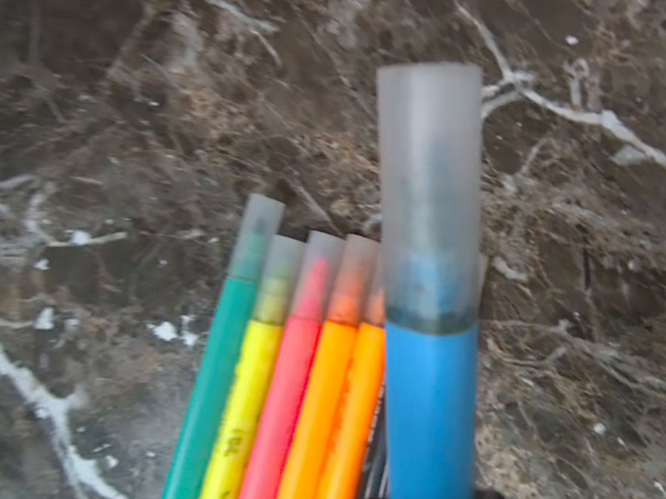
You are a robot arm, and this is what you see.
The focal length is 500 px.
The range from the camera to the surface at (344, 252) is 0.22 meters.
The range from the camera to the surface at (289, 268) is 0.22 meters.
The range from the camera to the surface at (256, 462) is 0.21 meters.
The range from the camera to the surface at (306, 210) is 0.24 meters.
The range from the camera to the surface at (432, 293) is 0.07 meters.
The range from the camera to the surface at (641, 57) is 0.20 meters.
